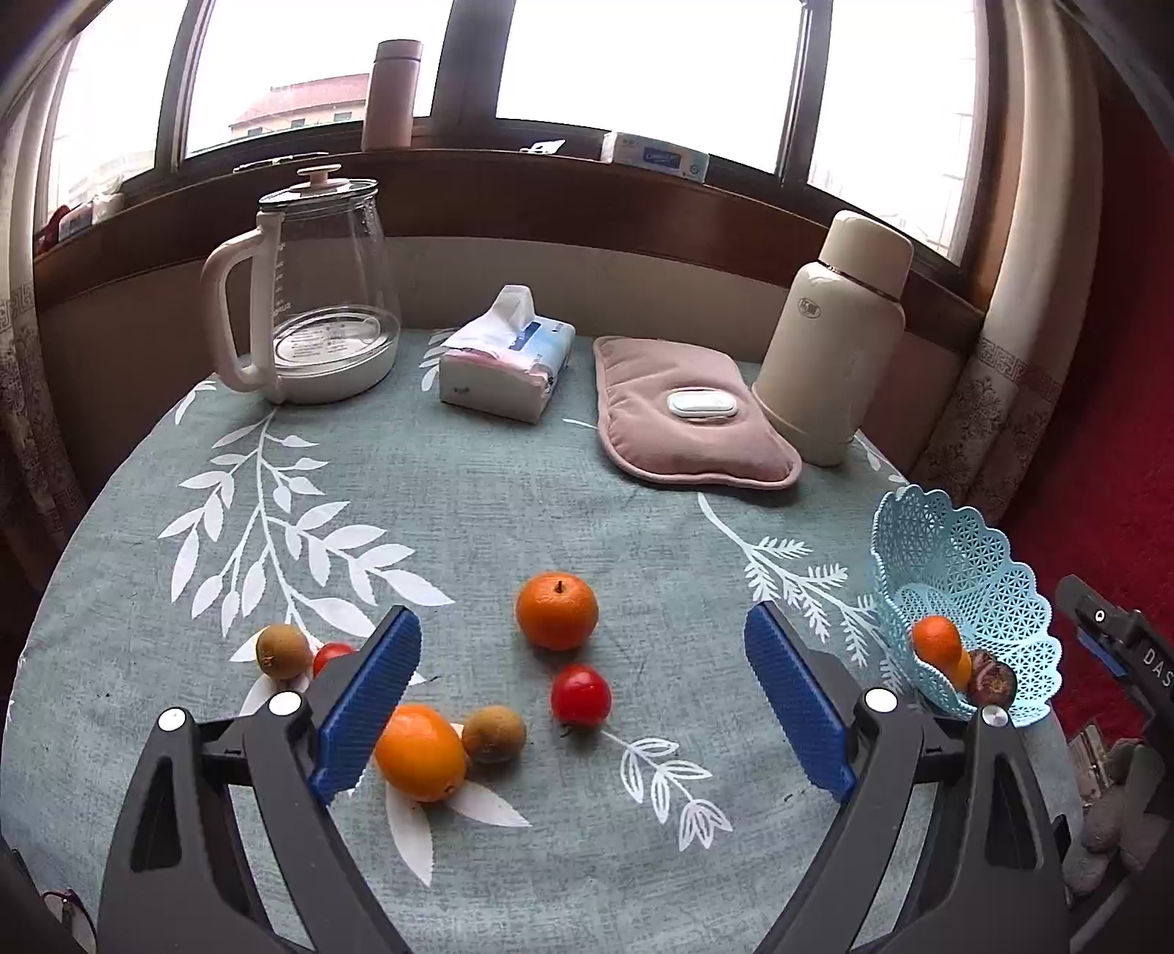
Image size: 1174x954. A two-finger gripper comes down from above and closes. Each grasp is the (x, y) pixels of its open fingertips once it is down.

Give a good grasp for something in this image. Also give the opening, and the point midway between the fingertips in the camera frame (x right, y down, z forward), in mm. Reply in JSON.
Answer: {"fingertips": [[530, 681], [627, 723]], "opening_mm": 49, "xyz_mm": [-2, 99, 188]}

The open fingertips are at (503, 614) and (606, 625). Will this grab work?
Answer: Yes

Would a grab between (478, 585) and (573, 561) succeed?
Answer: No

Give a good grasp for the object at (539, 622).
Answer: [[497, 605], [613, 633]]

